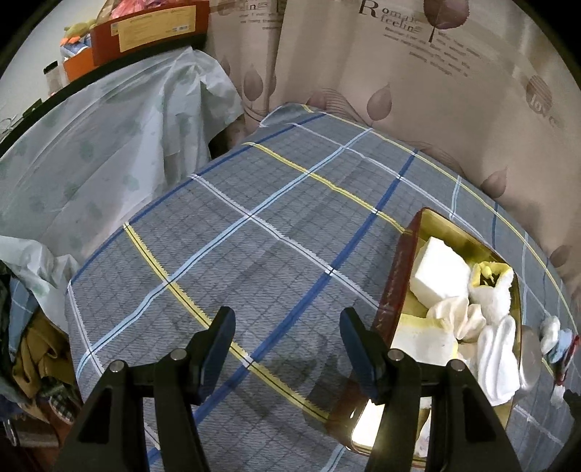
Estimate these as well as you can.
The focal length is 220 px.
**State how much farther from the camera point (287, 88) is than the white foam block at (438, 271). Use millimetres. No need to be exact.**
Estimated 197 mm.

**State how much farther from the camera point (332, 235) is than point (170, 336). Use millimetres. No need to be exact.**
Estimated 73 mm.

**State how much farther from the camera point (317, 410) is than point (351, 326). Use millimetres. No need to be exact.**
Estimated 39 mm.

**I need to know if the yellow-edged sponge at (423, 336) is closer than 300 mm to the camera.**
Yes.

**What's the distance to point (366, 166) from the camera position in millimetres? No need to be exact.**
Its depth is about 306 mm.

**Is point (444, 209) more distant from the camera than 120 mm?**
Yes.

